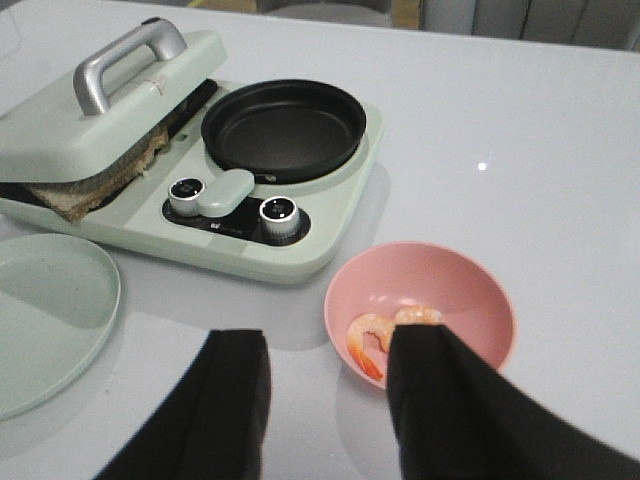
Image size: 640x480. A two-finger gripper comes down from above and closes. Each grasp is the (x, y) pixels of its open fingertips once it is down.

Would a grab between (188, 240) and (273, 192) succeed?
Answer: Yes

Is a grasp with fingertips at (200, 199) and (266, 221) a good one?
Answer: Yes

